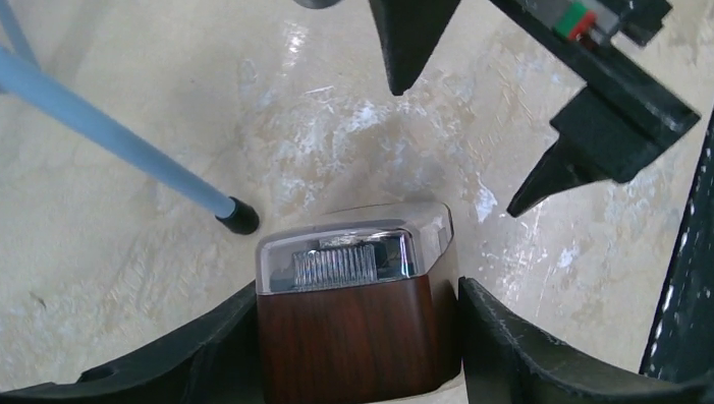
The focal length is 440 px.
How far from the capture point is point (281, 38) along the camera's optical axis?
0.322 m

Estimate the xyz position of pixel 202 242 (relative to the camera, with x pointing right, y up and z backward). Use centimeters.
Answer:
(-10.0, -2.7, -29.4)

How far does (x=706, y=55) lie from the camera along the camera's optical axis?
322mm

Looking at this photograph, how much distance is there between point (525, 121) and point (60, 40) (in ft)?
1.085

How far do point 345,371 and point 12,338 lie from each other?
28.7cm

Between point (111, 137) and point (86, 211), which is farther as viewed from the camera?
point (86, 211)

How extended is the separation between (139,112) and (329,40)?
0.140m

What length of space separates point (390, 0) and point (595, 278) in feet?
0.761

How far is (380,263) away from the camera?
0.094 m

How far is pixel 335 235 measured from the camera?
97mm

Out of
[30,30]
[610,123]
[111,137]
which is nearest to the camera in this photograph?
[610,123]

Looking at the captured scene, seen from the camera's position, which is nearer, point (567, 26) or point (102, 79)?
point (567, 26)

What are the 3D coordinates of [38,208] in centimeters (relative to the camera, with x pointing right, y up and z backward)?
(-20.5, -0.4, -29.8)

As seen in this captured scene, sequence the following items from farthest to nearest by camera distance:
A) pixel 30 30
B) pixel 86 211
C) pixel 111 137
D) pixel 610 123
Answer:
pixel 30 30 → pixel 86 211 → pixel 111 137 → pixel 610 123

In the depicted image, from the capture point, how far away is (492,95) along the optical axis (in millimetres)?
315

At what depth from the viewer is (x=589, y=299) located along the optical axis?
0.287 metres

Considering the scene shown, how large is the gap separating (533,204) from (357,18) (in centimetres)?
21.1

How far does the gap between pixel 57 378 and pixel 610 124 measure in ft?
1.072

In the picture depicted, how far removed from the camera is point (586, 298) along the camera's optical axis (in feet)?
0.941

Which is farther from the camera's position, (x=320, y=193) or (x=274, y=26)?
(x=274, y=26)

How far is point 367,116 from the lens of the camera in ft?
1.020

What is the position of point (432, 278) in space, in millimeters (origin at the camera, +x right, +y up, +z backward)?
(17, -17, -96)

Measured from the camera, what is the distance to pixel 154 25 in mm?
323
